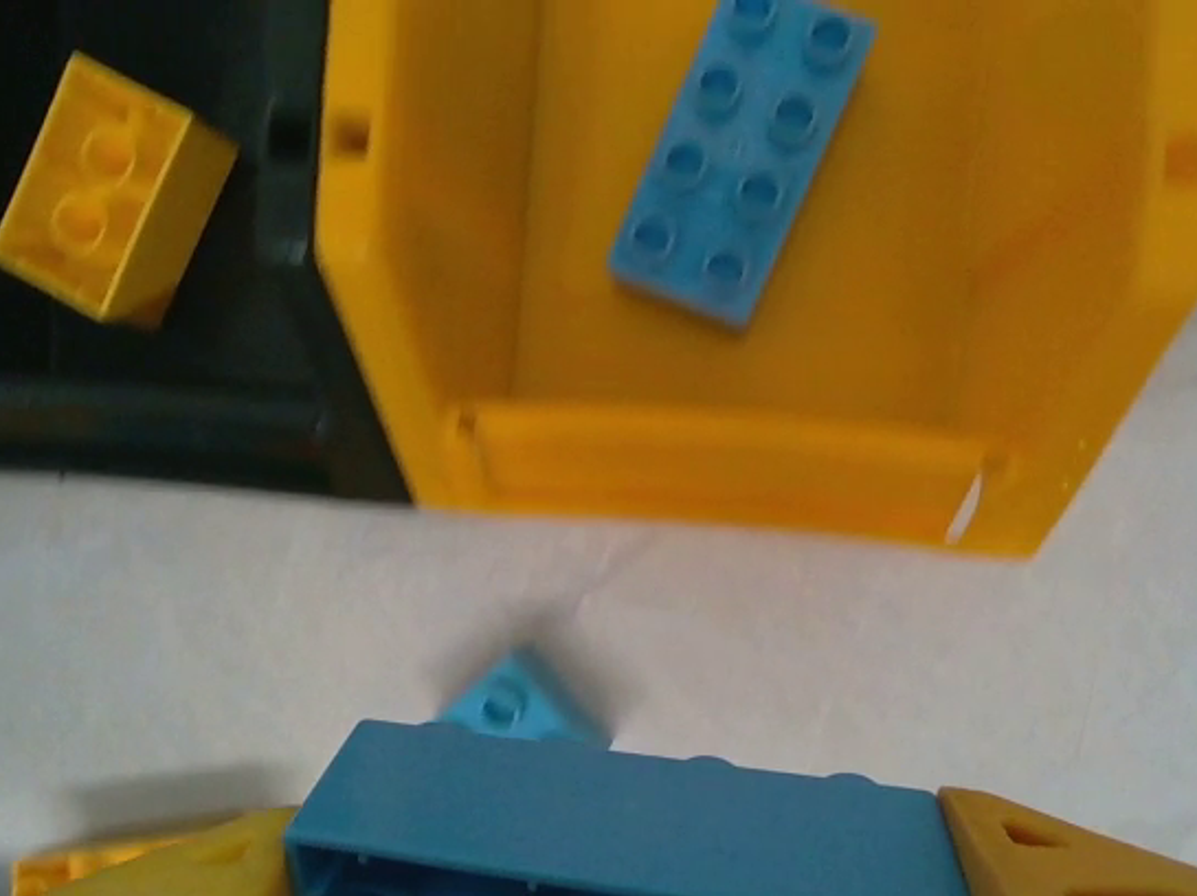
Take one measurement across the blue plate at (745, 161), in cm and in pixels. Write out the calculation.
Actual size ≈ 3.1 cm
Opposite edges: (670, 118), (811, 179)
Size in pixels = √((811 − 670)² + (179 − 118)²) = 154 px
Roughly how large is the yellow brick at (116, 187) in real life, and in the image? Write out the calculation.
Actual size ≈ 5.1 cm
Opposite edges: (64, 304), (159, 94)
Size in pixels = √((159 − 64)² + (304 − 94)²) = 230 px
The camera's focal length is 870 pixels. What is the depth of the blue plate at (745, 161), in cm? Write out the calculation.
Depth = focal length × actual size ÷ size in pixels = 870 × 3.1 ÷ 154 = 17.5 cm
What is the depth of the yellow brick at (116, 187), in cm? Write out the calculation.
Depth = focal length × actual size ÷ size in pixels = 870 × 5.1 ÷ 230 = 19.3 cm
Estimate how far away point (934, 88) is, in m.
0.185
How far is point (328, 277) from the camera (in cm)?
12.8
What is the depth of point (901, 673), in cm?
19.4
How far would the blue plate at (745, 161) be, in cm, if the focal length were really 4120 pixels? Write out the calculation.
Depth = focal length × actual size ÷ size in pixels = 4120 × 3.1 ÷ 154 = 82.9 cm
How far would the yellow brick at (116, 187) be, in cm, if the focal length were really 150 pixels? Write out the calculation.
Depth = focal length × actual size ÷ size in pixels = 150 × 5.1 ÷ 230 = 3.3 cm
